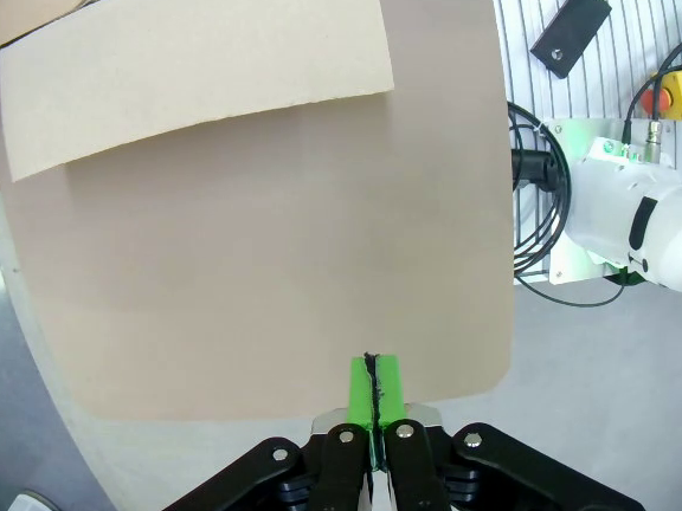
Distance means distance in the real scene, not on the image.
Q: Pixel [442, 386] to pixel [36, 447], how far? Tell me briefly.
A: The estimated distance from pixel [36, 447] to pixel [442, 386] is 231.2 cm.
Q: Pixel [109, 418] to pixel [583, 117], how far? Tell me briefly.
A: The estimated distance from pixel [583, 117] to pixel [109, 418] is 79.3 cm.
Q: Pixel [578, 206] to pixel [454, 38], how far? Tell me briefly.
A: The estimated distance from pixel [454, 38] to pixel [578, 206] is 28.7 cm.
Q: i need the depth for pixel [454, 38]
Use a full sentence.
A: Relative to the camera, pixel [454, 38] sits at a depth of 36.6 cm.
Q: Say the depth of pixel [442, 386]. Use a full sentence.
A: The estimated depth of pixel [442, 386] from the camera is 48.6 cm.
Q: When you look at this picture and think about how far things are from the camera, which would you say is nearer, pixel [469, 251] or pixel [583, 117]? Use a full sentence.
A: Of pixel [469, 251] and pixel [583, 117], the lower depth value goes to pixel [469, 251].
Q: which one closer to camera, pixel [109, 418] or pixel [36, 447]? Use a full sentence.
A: Of pixel [109, 418] and pixel [36, 447], the one in front from the camera's view is pixel [109, 418].
